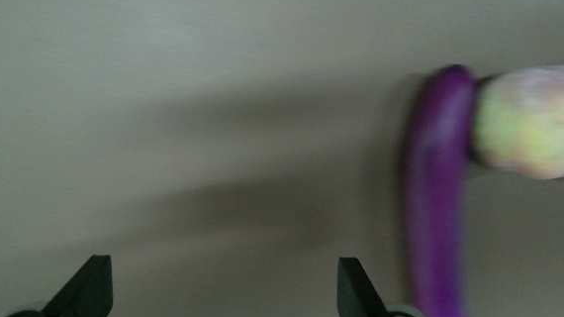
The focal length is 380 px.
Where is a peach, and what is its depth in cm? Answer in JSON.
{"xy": [524, 120], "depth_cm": 22.2}
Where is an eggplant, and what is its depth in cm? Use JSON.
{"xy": [435, 195], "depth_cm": 25.0}
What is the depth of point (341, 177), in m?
0.28
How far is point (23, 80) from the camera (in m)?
0.26
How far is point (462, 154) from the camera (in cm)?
24.4
